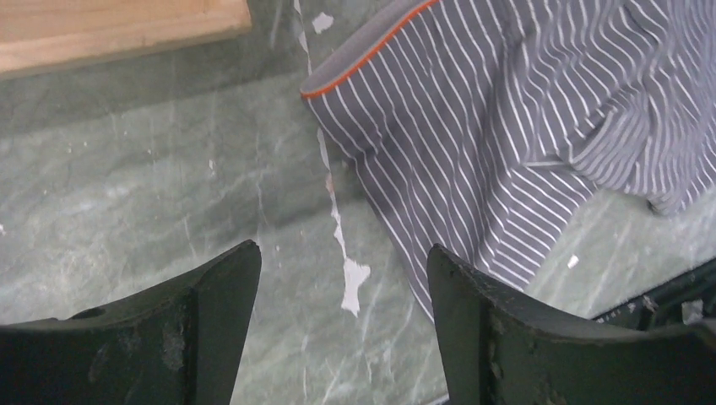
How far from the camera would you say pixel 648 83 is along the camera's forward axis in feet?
0.659

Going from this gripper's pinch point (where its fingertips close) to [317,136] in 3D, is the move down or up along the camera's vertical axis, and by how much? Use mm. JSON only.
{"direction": "up", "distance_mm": 48}

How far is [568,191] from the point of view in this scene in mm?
224

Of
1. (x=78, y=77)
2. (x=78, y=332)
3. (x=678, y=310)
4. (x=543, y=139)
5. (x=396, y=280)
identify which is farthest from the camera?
(x=678, y=310)

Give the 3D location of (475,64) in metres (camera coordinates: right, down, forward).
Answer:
(0.059, -0.070, 0.180)

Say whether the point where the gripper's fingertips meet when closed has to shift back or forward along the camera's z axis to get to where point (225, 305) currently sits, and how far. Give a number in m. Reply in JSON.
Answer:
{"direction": "back", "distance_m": 0.040}

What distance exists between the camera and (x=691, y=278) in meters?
0.351

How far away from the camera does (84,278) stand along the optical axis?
14.9cm

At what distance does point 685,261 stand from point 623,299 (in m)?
0.078

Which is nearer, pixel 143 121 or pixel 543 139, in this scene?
pixel 143 121

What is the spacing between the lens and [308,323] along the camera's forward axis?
0.657ft

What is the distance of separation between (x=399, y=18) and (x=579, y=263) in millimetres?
229

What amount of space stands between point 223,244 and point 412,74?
0.117m

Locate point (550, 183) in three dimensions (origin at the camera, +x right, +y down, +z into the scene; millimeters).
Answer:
(119, -13, 222)

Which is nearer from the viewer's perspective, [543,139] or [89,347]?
[89,347]

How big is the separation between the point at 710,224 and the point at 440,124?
321 millimetres

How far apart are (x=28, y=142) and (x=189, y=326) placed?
0.099m

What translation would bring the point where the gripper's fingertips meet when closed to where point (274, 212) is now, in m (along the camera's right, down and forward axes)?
(-0.032, -0.014, 0.020)

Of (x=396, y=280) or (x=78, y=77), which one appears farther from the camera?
(x=396, y=280)

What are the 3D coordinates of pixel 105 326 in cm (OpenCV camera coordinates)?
(-4.4, 2.1, 6.3)

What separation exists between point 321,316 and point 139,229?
10.1cm

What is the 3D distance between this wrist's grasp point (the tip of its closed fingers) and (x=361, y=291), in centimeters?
6.5

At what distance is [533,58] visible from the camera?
0.186m

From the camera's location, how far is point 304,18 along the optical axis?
14.4 centimetres

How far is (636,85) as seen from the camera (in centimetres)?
19.6

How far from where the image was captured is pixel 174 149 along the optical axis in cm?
14.4

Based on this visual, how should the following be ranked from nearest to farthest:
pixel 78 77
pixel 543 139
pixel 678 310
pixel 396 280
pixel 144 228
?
pixel 78 77 < pixel 144 228 < pixel 543 139 < pixel 396 280 < pixel 678 310
